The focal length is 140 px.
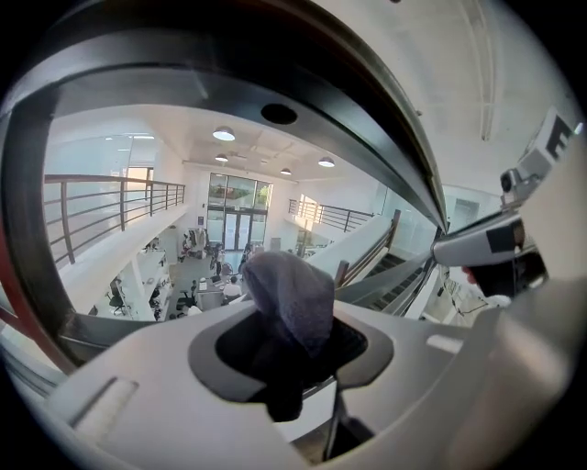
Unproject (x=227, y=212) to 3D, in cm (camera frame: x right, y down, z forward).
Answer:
(-314.6, -110.1, 615.3)

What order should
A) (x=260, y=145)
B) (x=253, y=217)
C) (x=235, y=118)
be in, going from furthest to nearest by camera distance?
(x=253, y=217), (x=260, y=145), (x=235, y=118)

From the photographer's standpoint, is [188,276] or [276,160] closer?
[188,276]

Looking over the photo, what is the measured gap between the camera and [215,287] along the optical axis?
3183 millimetres

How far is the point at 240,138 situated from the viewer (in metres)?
4.36

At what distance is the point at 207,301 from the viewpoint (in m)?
3.08

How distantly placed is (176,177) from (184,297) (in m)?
4.00

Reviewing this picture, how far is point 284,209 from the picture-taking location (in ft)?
25.03

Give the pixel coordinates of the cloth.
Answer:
(288, 295)

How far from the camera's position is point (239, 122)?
341.0 cm

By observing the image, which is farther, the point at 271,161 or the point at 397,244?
the point at 271,161

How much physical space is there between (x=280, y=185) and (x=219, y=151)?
3.39m

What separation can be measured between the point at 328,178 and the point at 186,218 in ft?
20.11

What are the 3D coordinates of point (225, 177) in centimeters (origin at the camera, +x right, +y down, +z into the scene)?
(-308.6, -264.5, 563.0)

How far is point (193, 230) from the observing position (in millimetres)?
5208

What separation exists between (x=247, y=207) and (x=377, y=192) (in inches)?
223.39

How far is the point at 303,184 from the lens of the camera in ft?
21.70

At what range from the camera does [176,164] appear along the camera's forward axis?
356.5 cm
